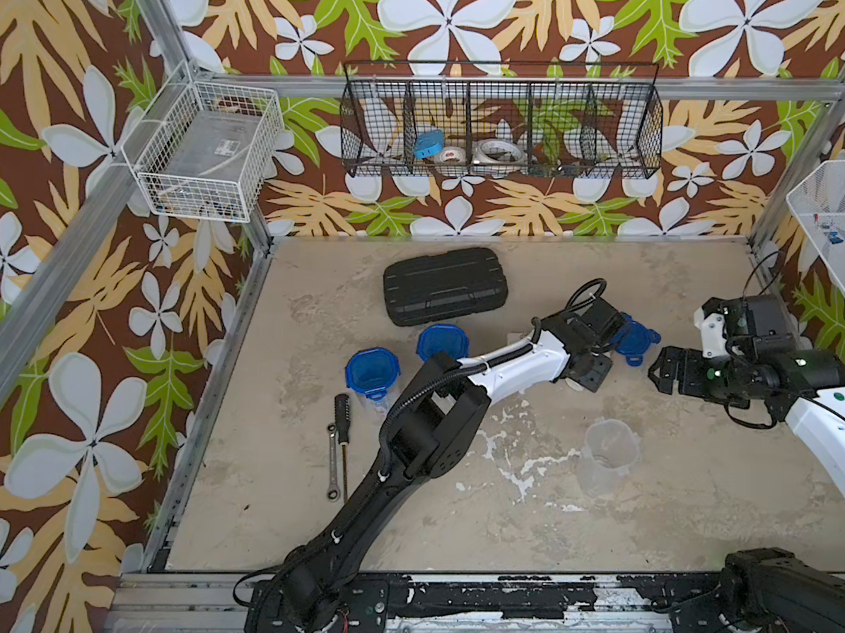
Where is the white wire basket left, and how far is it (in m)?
(207, 150), 0.871 m
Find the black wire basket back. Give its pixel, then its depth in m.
(551, 120), 0.993 m
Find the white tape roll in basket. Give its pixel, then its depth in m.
(495, 148), 1.003 m
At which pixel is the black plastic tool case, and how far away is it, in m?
(429, 287), 1.060 m
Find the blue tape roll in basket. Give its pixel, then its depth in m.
(428, 143), 0.974 m
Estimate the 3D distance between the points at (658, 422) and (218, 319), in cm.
90.7
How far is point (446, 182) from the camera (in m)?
1.152
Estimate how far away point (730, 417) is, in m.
0.663
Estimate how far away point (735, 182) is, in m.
1.149
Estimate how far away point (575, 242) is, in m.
1.249
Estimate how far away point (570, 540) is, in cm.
82.2
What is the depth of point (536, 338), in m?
0.707
